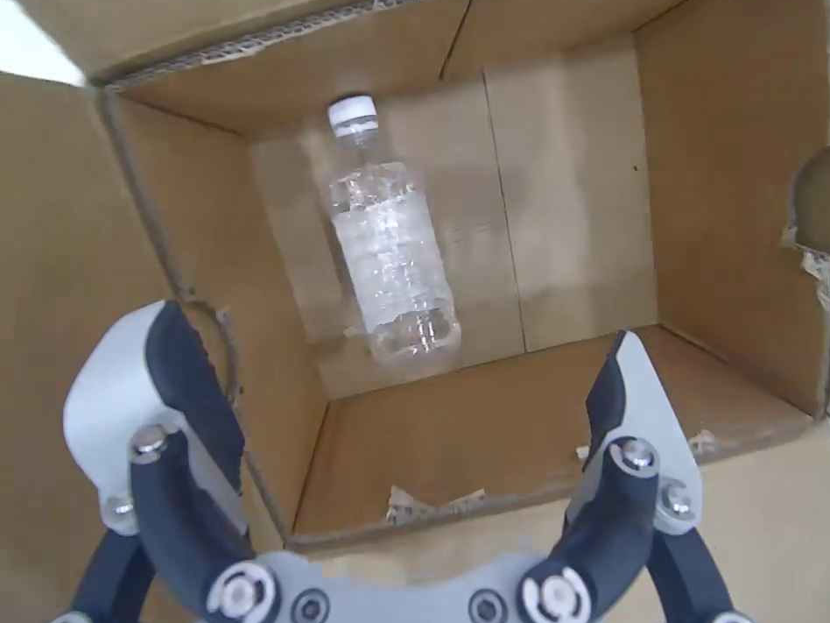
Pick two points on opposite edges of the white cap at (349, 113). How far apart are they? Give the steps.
Actual span ~ 3.0 cm
Endpoints: (328, 118), (375, 109)
Apparent span = sqrt((375 - 328)**2 + (118 - 109)**2) = 48 px
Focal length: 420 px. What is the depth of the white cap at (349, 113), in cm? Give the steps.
Depth = focal length * actual span / apparent span = 420 * 3.0 / 48 = 26.2 cm
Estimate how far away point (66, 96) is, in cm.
14.2
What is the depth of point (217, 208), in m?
0.226
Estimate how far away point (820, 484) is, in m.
0.201
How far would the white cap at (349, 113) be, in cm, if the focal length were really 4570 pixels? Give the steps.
Depth = focal length * actual span / apparent span = 4570 * 3.0 / 48 = 285.6 cm
